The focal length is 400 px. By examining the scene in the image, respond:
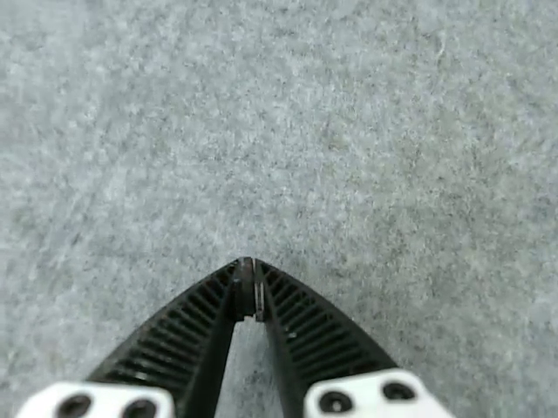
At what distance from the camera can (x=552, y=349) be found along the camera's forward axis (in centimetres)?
15.3

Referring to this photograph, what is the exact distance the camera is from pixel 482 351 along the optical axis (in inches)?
5.92

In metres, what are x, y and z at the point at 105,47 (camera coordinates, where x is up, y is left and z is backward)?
(0.068, 0.071, -0.174)

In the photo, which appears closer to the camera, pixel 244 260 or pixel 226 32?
pixel 244 260

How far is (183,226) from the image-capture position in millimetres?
155

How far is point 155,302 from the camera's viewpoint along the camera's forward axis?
0.146 meters

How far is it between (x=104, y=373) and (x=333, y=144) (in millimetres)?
124

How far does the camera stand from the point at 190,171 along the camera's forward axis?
0.530 feet

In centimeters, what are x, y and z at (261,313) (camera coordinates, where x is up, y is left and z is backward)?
(-3.2, 0.2, -11.5)

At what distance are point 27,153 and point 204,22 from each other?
3.71 inches

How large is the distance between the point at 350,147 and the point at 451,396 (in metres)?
0.103

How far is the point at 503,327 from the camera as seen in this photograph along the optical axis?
6.05 inches

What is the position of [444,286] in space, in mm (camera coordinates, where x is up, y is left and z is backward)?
(-32, -69, -157)

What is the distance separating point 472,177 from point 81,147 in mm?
163

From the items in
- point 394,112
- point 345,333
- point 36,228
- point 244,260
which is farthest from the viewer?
point 394,112

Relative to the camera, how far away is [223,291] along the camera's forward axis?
0.113m

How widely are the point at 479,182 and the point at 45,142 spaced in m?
0.181

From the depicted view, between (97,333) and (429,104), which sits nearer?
(97,333)

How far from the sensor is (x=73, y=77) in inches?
6.66

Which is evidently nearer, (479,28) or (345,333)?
(345,333)

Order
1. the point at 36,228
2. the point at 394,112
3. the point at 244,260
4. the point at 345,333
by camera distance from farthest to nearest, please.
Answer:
1. the point at 394,112
2. the point at 36,228
3. the point at 244,260
4. the point at 345,333

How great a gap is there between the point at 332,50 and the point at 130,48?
0.091 m

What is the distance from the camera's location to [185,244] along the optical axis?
0.153 meters
